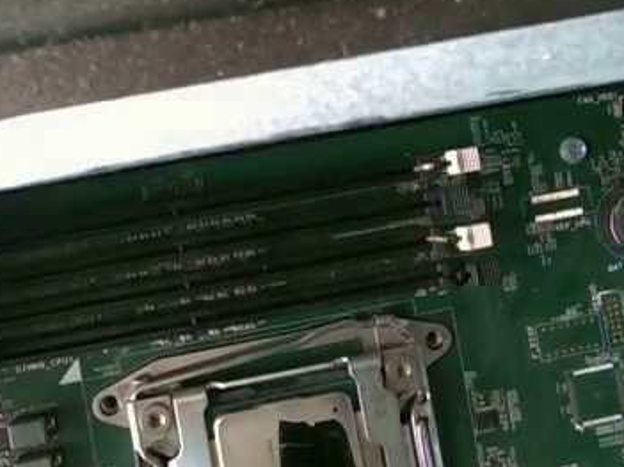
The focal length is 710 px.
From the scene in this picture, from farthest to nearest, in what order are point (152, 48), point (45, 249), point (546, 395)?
1. point (546, 395)
2. point (45, 249)
3. point (152, 48)

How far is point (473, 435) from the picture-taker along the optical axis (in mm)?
211

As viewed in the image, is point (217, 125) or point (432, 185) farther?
point (432, 185)

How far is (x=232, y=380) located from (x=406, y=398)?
1.94 inches

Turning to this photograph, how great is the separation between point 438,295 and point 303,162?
2.16 inches

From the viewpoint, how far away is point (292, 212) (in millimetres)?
200

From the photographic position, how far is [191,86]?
5.2cm

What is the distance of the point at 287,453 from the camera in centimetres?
13.3

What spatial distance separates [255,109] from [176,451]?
161mm

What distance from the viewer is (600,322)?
0.215 metres

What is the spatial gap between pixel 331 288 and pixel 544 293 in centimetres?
6.4

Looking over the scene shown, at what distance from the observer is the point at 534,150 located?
0.211 m

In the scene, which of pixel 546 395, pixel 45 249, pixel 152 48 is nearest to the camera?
pixel 152 48

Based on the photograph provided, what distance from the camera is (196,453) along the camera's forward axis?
194mm

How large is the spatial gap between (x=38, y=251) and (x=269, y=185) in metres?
0.067

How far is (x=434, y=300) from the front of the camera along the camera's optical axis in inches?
8.19

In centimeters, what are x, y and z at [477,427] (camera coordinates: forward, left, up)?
(21.1, -4.7, -5.5)

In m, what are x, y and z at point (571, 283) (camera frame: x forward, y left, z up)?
(0.213, -0.076, -0.014)

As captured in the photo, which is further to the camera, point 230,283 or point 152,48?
point 230,283

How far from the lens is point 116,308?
7.69 inches

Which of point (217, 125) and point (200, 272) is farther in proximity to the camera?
point (200, 272)

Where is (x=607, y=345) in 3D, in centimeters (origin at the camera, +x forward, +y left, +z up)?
(21.5, -8.7, -3.3)

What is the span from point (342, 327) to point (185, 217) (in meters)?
0.053
